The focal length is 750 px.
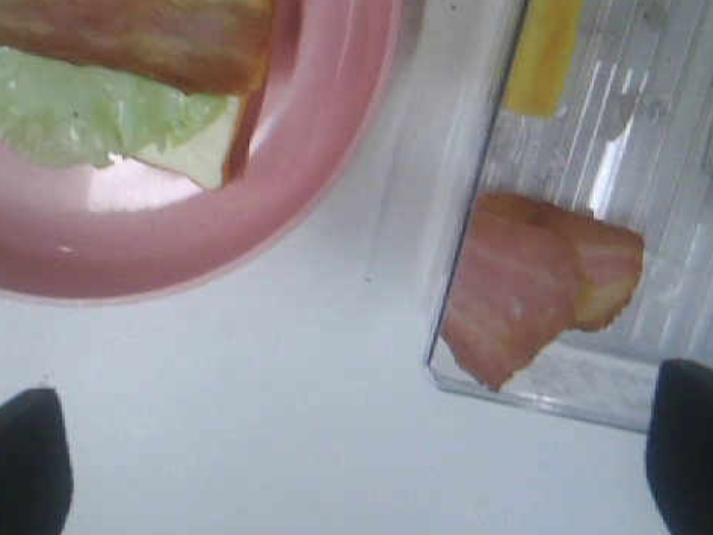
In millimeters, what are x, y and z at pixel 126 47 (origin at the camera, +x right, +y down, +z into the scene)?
(-69, -66, 224)

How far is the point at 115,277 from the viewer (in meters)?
0.259

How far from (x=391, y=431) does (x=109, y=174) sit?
0.481ft

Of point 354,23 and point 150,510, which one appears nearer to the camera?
point 354,23

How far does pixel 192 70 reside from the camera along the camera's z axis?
0.227 metres

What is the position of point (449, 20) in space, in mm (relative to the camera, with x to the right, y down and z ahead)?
(32, -85, 258)

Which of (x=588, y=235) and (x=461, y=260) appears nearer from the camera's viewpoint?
(x=461, y=260)

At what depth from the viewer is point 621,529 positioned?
1.042 feet

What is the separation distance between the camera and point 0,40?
8.78 inches

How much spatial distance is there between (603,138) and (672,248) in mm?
48

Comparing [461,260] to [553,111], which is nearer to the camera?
[461,260]

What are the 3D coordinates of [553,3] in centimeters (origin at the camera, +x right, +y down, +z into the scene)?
(6.3, -8.5, 24.1)

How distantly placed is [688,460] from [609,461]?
21.3 cm

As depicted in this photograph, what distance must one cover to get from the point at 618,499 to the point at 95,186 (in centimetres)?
23.8

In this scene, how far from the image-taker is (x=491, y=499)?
0.313 meters

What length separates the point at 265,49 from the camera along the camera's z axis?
228mm

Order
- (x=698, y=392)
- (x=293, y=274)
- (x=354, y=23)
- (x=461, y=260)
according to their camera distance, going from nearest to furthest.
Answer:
1. (x=698, y=392)
2. (x=461, y=260)
3. (x=354, y=23)
4. (x=293, y=274)

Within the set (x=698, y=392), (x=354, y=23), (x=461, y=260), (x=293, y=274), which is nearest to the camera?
(x=698, y=392)

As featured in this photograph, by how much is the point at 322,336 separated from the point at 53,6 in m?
0.149

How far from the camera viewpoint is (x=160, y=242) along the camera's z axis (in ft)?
0.876

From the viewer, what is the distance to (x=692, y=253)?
0.277 meters

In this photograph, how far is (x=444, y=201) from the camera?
27.3cm

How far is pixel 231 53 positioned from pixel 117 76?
36 millimetres
